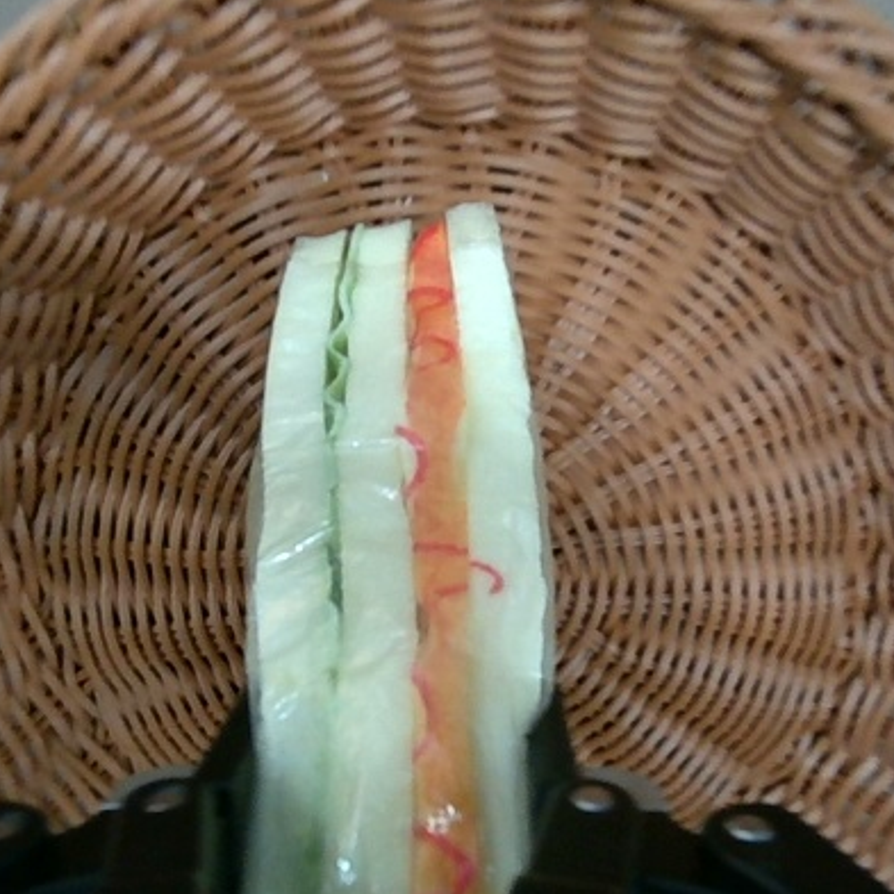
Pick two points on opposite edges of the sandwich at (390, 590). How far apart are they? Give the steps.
Actual size ≈ 5.0 cm
Edges: (252, 586), (552, 596)
Size in pixels = √((552 − 252)² + (596 − 586)²) = 300 px
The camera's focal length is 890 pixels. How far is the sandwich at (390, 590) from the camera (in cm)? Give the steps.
Depth = focal length × actual size ÷ size in pixels = 890 × 5.0 ÷ 300 = 14.8 cm
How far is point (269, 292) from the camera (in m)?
0.216
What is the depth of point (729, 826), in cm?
10.9
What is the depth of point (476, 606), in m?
0.146
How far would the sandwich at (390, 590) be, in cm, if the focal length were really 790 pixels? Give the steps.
Depth = focal length × actual size ÷ size in pixels = 790 × 5.0 ÷ 300 = 13.2 cm
